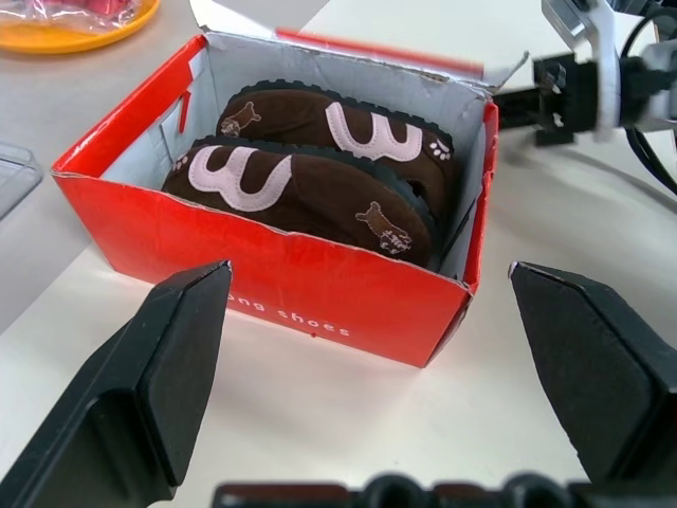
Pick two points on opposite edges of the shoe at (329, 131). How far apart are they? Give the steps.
True size ≈ 14.7 cm
Edge pixels: (237, 95), (456, 180)
Apparent size = √((456 - 237)² + (180 - 95)²) = 235 px
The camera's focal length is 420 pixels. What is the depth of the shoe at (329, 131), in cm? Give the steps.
Depth = focal length × true size / apparent size = 420 × 14.7 / 235 = 26.3 cm
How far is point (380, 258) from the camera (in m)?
0.172
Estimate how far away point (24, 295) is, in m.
0.235
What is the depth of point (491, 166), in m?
0.206
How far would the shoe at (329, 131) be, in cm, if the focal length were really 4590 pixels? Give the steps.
Depth = focal length × true size / apparent size = 4590 × 14.7 / 235 = 287.1 cm
